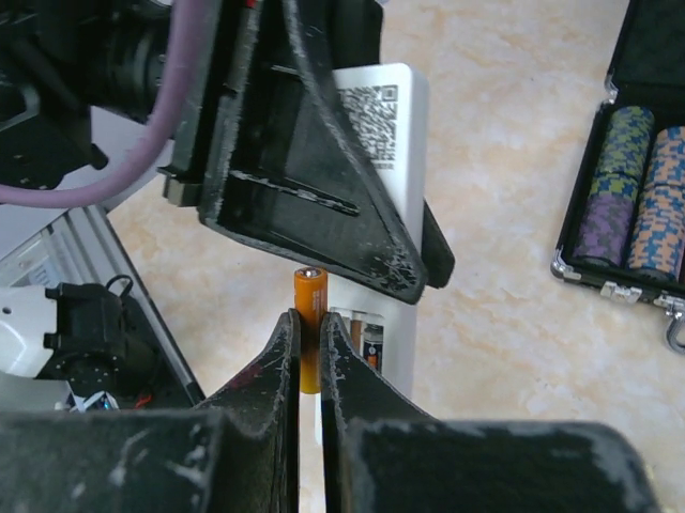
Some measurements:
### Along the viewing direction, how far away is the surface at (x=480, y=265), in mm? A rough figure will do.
480mm

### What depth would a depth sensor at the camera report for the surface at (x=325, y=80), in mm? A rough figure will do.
155mm

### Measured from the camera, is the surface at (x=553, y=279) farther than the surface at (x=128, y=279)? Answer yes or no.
no

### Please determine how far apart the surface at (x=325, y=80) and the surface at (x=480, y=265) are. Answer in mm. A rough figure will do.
363mm

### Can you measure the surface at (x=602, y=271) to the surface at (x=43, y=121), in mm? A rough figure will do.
420mm

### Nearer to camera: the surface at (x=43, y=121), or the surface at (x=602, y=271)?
the surface at (x=43, y=121)

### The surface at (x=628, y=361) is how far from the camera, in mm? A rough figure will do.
405mm

